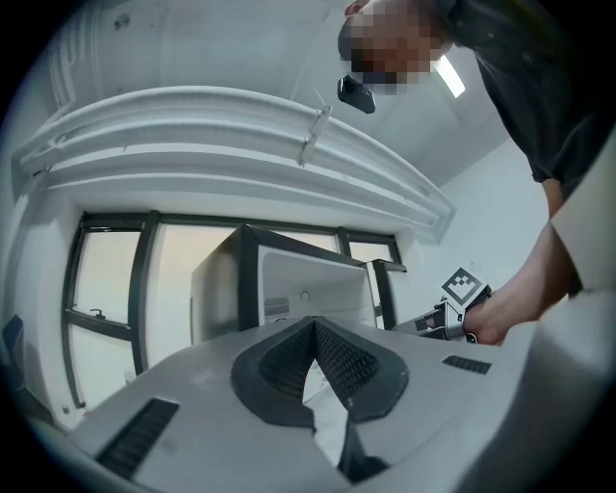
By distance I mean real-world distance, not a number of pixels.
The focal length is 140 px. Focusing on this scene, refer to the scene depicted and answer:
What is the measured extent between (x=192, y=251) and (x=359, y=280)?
1113 mm

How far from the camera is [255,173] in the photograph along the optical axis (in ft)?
3.118

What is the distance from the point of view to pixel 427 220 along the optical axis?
190.4 centimetres

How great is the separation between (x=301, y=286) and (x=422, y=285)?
5.448ft

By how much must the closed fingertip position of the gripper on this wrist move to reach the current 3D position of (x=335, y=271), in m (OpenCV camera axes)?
(0.052, 0.007, 0.228)

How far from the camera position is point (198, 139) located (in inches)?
23.20

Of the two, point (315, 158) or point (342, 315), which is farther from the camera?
point (315, 158)

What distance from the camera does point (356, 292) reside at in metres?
0.433

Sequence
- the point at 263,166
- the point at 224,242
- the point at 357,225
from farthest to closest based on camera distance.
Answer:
the point at 357,225 → the point at 263,166 → the point at 224,242

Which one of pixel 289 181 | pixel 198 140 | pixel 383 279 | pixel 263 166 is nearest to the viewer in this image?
pixel 383 279

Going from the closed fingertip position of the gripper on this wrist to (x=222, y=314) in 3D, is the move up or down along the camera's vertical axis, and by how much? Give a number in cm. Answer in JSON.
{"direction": "down", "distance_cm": 2.7}

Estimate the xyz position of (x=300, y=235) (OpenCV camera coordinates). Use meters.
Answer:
(-0.085, -0.092, 1.309)

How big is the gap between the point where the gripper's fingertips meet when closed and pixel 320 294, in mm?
418

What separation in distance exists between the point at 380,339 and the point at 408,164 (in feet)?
4.545

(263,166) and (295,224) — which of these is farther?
(295,224)

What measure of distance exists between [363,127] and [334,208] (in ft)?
4.840

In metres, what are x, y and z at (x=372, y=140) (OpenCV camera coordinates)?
(0.401, -0.687, 0.781)

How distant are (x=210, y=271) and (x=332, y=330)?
8.45 inches

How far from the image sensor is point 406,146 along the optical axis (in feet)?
6.091

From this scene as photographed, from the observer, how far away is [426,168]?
209.8 cm

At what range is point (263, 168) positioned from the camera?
0.943 metres

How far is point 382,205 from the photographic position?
4.820 ft

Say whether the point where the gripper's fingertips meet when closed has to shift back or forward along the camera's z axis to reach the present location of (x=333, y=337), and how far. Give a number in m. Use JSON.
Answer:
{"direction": "back", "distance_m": 0.027}

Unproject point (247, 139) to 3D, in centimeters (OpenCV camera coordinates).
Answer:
(-35.5, -60.8, 68.2)

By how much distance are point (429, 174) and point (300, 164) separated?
8.731ft

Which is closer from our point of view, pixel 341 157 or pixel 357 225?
pixel 341 157

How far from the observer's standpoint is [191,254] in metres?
0.880
